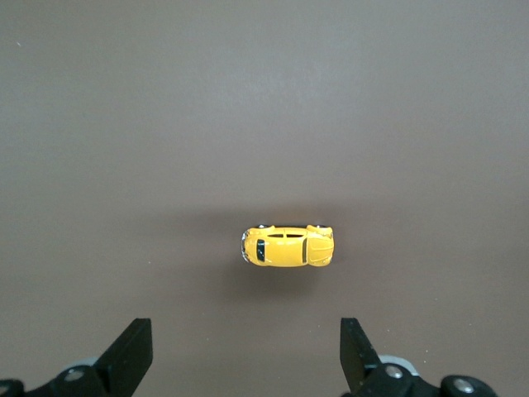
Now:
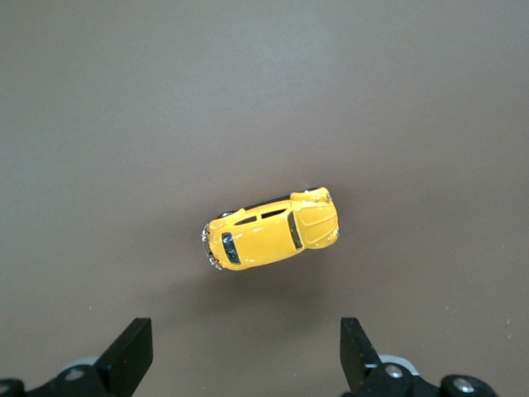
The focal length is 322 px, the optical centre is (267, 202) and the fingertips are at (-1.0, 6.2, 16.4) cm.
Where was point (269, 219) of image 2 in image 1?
[291, 238]
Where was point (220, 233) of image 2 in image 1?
[256, 238]
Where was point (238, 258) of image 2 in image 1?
[264, 258]
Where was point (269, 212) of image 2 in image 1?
[292, 234]
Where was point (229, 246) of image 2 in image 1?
[260, 248]
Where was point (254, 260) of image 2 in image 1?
[272, 261]
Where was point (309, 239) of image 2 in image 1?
[312, 258]
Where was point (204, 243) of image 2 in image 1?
[242, 241]
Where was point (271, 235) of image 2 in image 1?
[289, 249]
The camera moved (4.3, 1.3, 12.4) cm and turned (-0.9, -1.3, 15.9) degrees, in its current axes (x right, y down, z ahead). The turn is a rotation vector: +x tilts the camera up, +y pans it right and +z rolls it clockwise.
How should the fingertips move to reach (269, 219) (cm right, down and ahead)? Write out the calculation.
Same point in image 1: (291, 238)
Lens distortion: small
Corrected for the turn = (291, 238) rotated by (0.9, 1.3, -15.9) degrees = (306, 224)
Shift in x = 306 − 269 = 37 px
Pixels from centre = 306 − 267 = 39 px
Depth = (focal length × move right − pixels from centre × move ahead) / shift = (322 × 4.3 − 39 × 12.4) / 37 = (1384.6 − 483.6) / 37 = 901 / 37 = 24.4 cm
Right of the camera = (x − centre x) × depth / focal length = (269 − 267) × 24.4 / 322 = 0.2 cm
Down from the camera = (y − centre y) × depth / focal length = (219 − 202) × 24.4 / 322 = 1.3 cm
Offset = (right, down, depth) − fingertips = (0.2, 1.3, 24.4) − (-1.0, 6.2, 16.4) = (1.2, -4.9, 8.0) cm
Between the fingers? no
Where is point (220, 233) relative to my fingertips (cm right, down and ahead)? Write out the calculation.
Same point in image 1: (256, 238)
Lens distortion: small
Corrected for the turn = (256, 238) rotated by (0.9, 1.3, -15.9) degrees = (273, 234)
Shift in x = 273 − 220 = 53 px
Pixels from centre = 273 − 267 = 6 px
Depth = (focal length × move right − pixels from centre × move ahead) / shift = (322 × 4.3 − 6 × 12.4) / 53 = (1384.6 − 74.4) / 53 = 1310.2 / 53 = 24.7 cm
Right of the camera = (x − centre x) × depth / focal length = (220 − 267) × 24.7 / 322 = -3.6 cm
Down from the camera = (y − centre y) × depth / focal length = (233 − 202) × 24.7 / 322 = 2.4 cm
Offset = (right, down, depth) − fingertips = (-3.6, 2.4, 24.7) − (-1.0, 6.2, 16.4) = (-2.6, -3.8, 8.3) cm
Between the fingers? no
